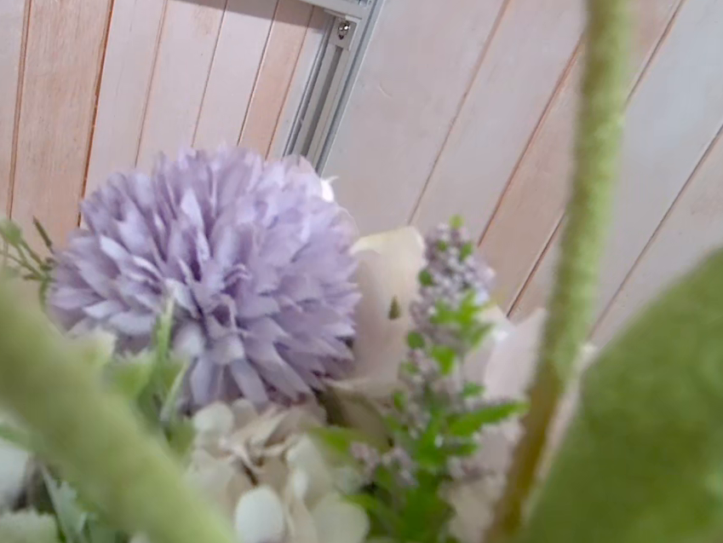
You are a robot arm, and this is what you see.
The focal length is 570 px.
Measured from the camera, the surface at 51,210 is 41.8 centimeters away.
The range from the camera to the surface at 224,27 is 49.7 centimeters.
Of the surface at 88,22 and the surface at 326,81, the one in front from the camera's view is the surface at 88,22.
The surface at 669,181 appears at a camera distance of 54.9 centimeters.
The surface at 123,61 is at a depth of 42.1 centimeters.
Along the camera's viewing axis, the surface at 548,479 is 5.4 centimeters out.
